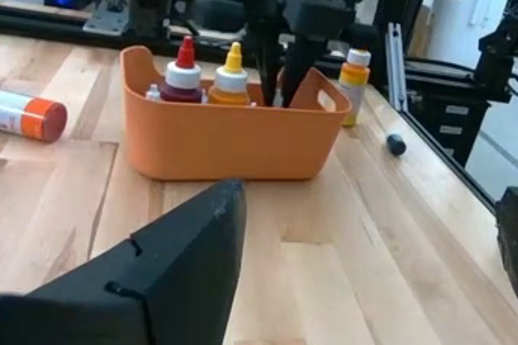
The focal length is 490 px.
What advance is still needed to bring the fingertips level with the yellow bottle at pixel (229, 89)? Close to 33.0 cm.
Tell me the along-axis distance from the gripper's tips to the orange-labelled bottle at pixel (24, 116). 30.2 cm along the approach axis.
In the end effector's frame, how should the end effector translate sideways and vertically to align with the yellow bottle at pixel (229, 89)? The sideways and vertical offset from the gripper's axis to the yellow bottle at pixel (229, 89) is 10.5 cm left and 7.4 cm down.
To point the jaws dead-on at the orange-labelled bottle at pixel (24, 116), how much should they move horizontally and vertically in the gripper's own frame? The sideways and vertical offset from the gripper's axis to the orange-labelled bottle at pixel (24, 116) is 28.2 cm left and 9.1 cm down.
